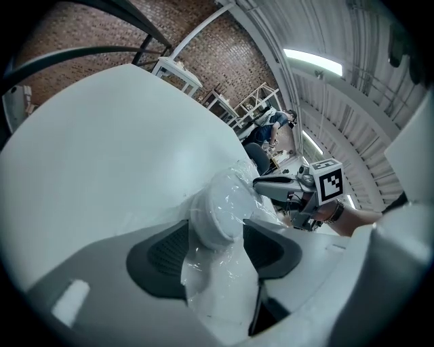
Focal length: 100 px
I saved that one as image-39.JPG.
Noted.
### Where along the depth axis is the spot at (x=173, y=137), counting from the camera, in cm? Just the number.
17.8

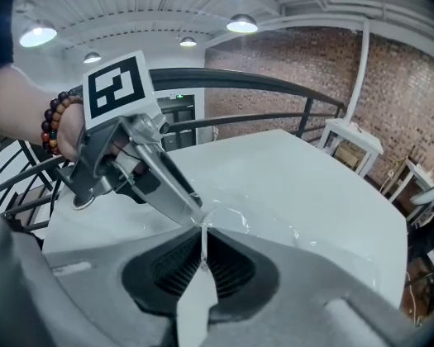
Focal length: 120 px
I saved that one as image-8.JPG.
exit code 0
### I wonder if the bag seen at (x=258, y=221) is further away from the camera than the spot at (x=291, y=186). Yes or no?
no

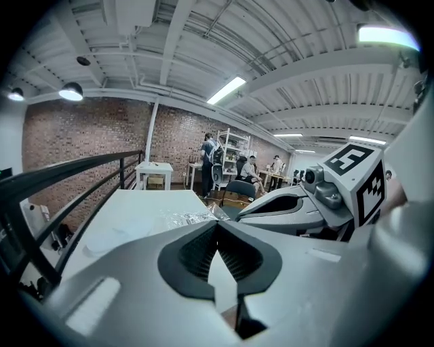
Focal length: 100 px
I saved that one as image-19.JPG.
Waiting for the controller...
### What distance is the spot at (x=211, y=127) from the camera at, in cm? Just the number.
338.7

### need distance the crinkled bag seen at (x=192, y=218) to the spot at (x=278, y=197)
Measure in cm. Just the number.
45.7

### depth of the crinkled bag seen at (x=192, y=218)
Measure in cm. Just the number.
49.4

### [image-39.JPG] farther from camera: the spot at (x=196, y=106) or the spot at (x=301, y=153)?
spot at (x=301, y=153)

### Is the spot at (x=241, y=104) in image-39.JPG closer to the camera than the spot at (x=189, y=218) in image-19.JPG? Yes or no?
no

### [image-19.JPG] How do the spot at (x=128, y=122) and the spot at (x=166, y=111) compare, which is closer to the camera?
spot at (x=128, y=122)

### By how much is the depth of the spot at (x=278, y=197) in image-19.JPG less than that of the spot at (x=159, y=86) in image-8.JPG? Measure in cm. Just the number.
19.6

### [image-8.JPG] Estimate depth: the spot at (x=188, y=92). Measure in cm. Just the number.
460.2

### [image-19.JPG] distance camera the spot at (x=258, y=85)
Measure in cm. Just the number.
175.3

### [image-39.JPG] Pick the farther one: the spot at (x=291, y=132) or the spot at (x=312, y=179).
spot at (x=291, y=132)

